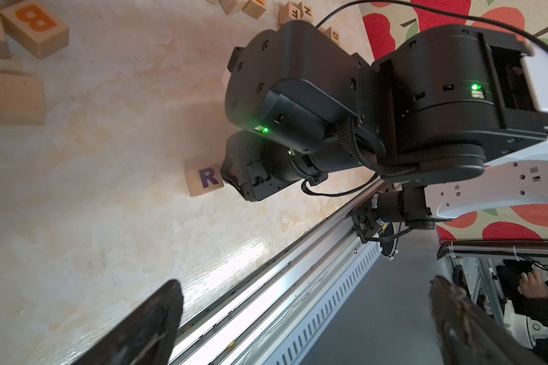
Q1. Right or left: which way to slide the gripper toward the orange letter @ 31,13? Tell me briefly.
A1. Left, no doubt.

Q2. wrist cam: the orange letter @ 31,13 above or below the jaws' center line, how far
Tell me briefly.
A2. 9.2cm up in the tool frame.

Q3. How far past the fingertips, in the pointing direction, is the orange letter @ 31,13? Tell me briefly.
A3. Still 16.8cm.

